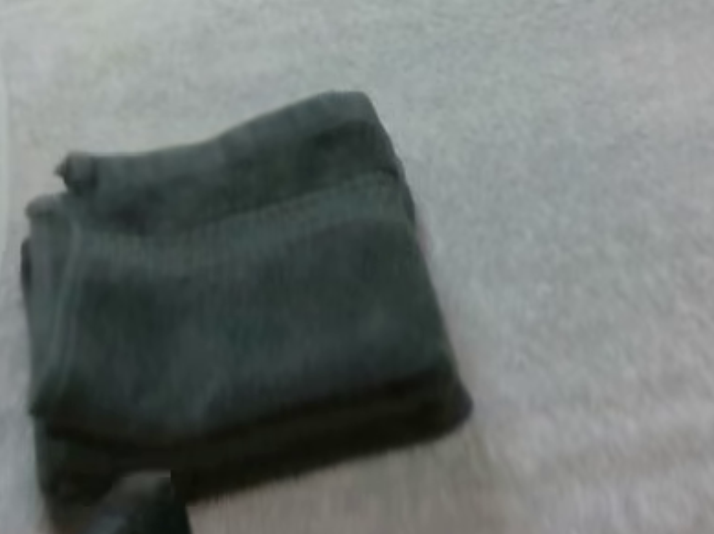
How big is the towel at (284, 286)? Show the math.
Real span ≈ 14.4 cm
Endpoints: (30, 347), (423, 254)
Apparent span = √((423 − 30)² + (347 − 254)²) = 404 px
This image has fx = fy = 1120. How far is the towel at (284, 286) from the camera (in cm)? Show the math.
Depth = focal length × real span / apparent span = 1120 × 14.4 / 404 = 39.9 cm
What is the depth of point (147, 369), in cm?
39.4
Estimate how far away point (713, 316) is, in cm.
45.6
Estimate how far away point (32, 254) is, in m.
0.440
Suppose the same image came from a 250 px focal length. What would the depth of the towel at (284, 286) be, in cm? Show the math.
Depth = focal length × real span / apparent span = 250 × 14.4 / 404 = 8.9 cm
